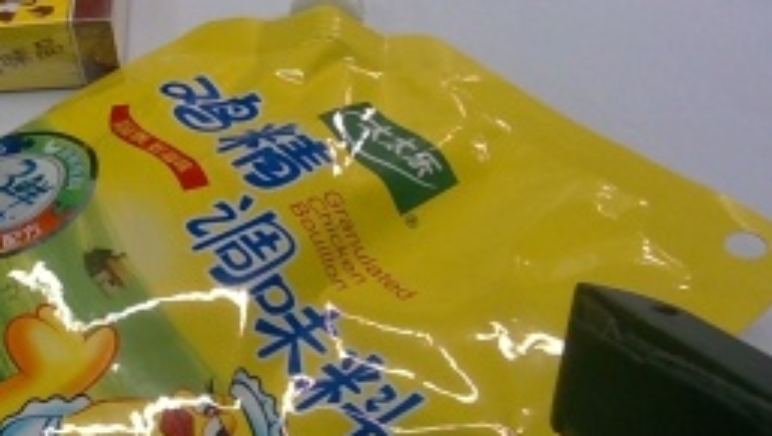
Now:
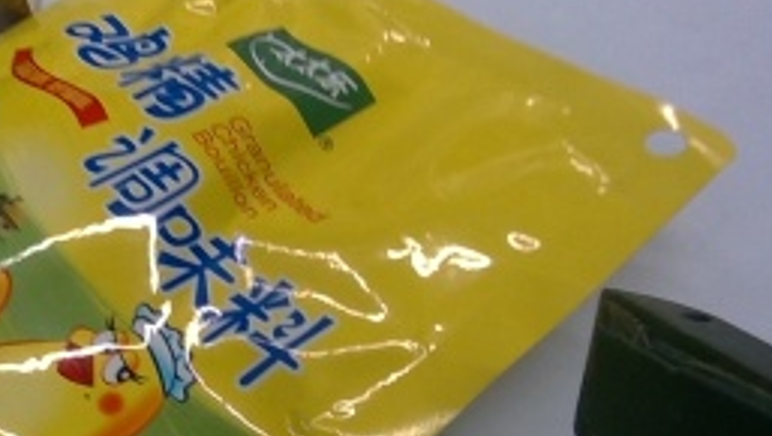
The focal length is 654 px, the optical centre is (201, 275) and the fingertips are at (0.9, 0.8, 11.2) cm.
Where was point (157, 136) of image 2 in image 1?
[256, 205]
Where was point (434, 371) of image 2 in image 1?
out of view
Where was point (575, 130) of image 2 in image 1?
[653, 225]
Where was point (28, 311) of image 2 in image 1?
[134, 369]
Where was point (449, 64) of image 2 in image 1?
[528, 150]
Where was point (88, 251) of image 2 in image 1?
[191, 313]
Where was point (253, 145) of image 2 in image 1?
[345, 220]
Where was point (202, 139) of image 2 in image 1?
[299, 211]
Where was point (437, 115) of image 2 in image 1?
[518, 200]
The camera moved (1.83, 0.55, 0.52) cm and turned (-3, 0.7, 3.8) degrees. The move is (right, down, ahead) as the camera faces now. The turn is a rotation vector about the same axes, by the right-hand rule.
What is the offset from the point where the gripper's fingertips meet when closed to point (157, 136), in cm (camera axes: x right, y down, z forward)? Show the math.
Match in image 1: (256, 205)
Lens distortion: small
Without the rotation = (256, 205) rotated by (3, -0.7, -3.8) degrees = (242, 167)
Disparity in x = 242 - 157 = 85 px
Pixels from centre = 242 - 201 = 41 px
Depth = (focal length · move right - pixels from centre · move ahead) / disparity = (654 · 1.83 - 41 · 0.52) / 85 = (1196.82 - 21.32) / 85 = 1175.5 / 85 = 13.8 cm
Right of the camera = (x - centre x) · depth / focal length = (157 - 201) · 13.8 / 654 = -0.9 cm
Down from the camera = (y - centre y) · depth / focal length = (136 - 275) · 13.8 / 654 = -2.9 cm
Offset = (right, down, depth) - fingertips = (-0.9, -2.9, 13.8) - (0.9, 0.8, 11.2) = (-1.8, -3.7, 2.6) cm
Between the fingers? no
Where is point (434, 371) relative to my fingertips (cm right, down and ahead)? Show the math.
Match in image 1: out of view, so can't triangulate
Depth by eye ≈ 12.2 cm
Right of the camera = (x - centre x) · depth / focal length = (434 - 201) · 12.2 / 654 = 4.3 cm
Down from the camera = (y - centre y) · depth / focal length = (371 - 275) · 12.2 / 654 = 1.8 cm
Offset = (right, down, depth) - fingertips = (4.3, 1.8, 12.2) - (0.9, 0.8, 11.2) = (3.4, 1.0, 1.0) cm
Between the fingers? maybe
